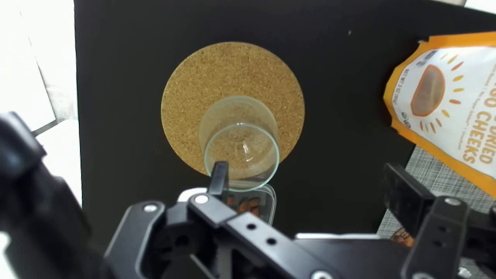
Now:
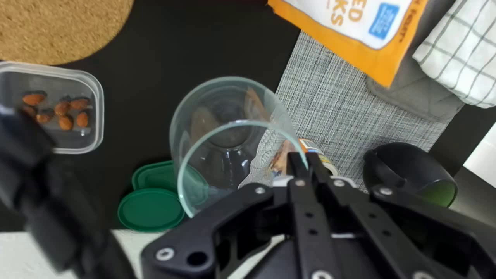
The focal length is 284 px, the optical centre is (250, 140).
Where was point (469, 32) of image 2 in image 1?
out of view
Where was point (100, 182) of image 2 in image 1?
hidden
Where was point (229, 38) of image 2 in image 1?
[361, 151]
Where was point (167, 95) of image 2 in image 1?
[312, 193]
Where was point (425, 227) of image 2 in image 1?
on the gripper
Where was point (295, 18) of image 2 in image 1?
[422, 143]
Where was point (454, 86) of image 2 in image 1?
out of view
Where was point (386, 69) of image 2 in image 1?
out of view
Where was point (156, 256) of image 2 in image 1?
on the gripper
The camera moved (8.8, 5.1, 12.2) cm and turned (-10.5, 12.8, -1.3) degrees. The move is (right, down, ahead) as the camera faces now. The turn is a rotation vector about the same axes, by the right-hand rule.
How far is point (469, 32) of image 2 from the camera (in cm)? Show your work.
Same point in image 1: out of view, so can't triangulate
Depth ≈ 35.1 cm
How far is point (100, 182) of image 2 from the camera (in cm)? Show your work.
Same point in image 1: hidden, so can't triangulate
Depth ≈ 35.6 cm
